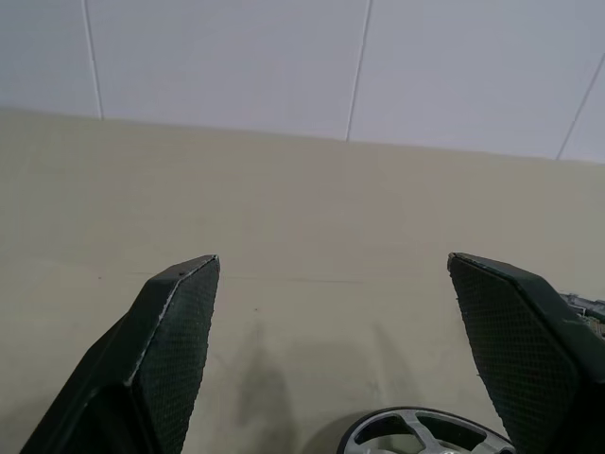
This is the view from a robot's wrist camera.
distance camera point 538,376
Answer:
64 mm
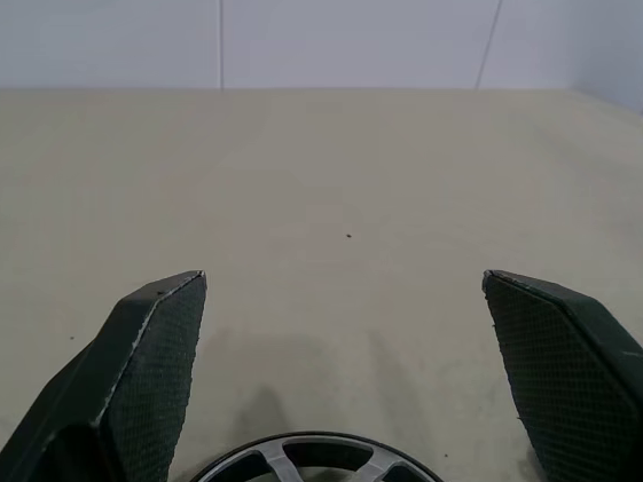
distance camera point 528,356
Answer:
85 mm
